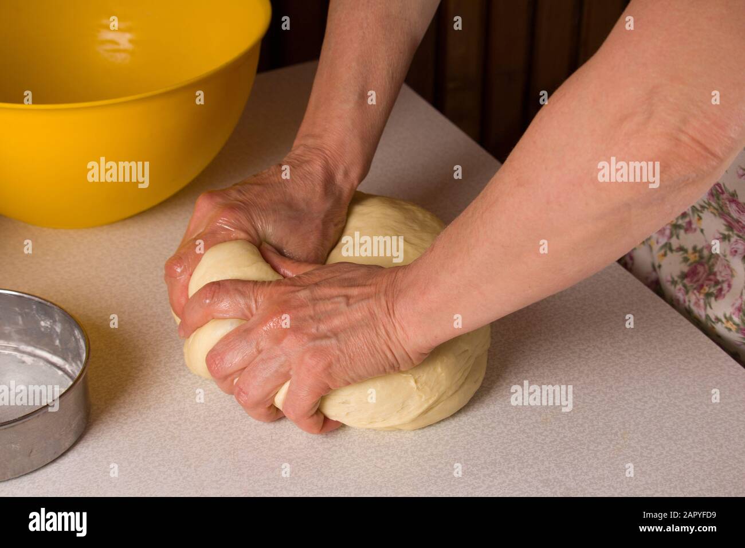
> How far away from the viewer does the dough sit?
75.4 centimetres
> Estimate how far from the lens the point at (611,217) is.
62.9 centimetres
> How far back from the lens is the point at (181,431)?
76.0 centimetres
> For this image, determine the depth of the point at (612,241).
64.2 centimetres
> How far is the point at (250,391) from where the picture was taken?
74.4 centimetres
